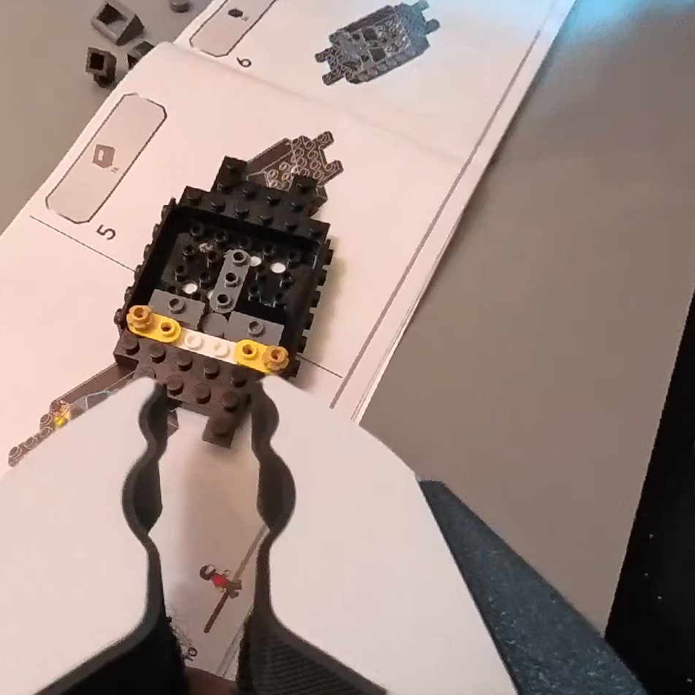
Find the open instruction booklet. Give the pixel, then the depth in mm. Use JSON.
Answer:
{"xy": [404, 119], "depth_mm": 239}

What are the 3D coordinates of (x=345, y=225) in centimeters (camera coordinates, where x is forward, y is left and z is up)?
(20.7, 0.4, 3.9)

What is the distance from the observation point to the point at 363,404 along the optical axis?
0.176 metres

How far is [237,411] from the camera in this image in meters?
0.158

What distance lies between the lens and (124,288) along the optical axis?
17.7 cm

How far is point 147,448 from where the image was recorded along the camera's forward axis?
96 mm

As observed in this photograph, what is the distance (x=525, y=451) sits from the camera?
0.591 feet

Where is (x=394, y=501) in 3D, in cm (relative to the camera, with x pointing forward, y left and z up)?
(9.3, -0.6, -2.5)

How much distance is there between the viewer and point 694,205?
0.811ft

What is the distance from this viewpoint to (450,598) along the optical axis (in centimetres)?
7.6

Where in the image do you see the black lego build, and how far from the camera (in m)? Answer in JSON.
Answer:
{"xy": [227, 301], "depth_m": 0.177}

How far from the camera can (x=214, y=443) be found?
154mm
